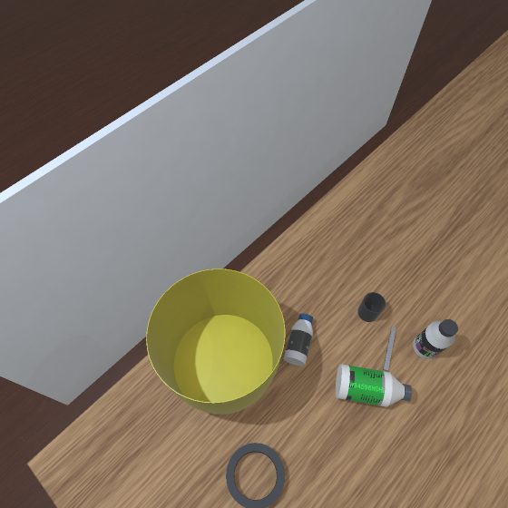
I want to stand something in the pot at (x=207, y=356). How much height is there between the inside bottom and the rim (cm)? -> 19.3 cm.
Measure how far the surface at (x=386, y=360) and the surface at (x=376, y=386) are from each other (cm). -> 9.6 cm.
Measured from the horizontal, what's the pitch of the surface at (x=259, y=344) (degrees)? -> 0 deg.
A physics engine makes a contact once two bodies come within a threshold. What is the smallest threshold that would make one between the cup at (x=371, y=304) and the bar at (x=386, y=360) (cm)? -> 3.4 cm.
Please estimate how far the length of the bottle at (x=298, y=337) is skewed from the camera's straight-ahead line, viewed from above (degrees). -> 17 deg.
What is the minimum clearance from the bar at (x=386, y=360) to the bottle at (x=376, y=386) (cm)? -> 1.9 cm.
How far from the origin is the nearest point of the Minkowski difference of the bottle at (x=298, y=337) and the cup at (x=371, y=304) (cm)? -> 10.2 cm.
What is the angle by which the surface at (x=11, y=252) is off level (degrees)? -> 90 deg.
